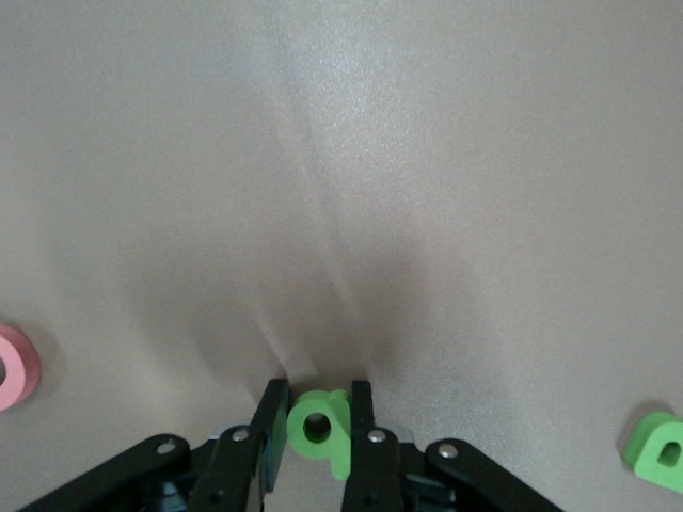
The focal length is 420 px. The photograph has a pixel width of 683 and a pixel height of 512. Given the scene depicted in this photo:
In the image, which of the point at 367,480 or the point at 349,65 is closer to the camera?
the point at 367,480

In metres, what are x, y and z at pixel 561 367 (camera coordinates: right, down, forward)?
(0.082, 0.040, 0.155)

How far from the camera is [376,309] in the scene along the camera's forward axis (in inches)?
6.07

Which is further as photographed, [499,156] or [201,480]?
[499,156]

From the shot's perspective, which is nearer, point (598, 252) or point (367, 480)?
point (367, 480)

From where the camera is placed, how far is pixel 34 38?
0.15m

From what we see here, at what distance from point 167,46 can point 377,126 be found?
0.263 ft

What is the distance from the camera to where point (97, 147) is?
0.15 m

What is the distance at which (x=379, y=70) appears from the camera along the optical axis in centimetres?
14.5

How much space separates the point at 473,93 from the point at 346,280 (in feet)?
0.26

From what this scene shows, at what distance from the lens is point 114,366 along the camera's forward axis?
0.16m

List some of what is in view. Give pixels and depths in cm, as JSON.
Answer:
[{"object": "pink letter", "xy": [13, 368], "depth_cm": 15.2}, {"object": "green letter", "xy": [321, 430], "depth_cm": 15.9}]

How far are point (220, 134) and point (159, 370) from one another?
3.63 inches

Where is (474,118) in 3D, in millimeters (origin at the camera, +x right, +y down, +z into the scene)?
(46, -50, 146)

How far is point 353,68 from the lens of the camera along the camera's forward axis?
0.14 metres

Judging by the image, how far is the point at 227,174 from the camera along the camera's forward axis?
0.15 metres

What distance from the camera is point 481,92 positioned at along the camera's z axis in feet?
0.48

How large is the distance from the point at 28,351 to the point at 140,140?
0.299 feet
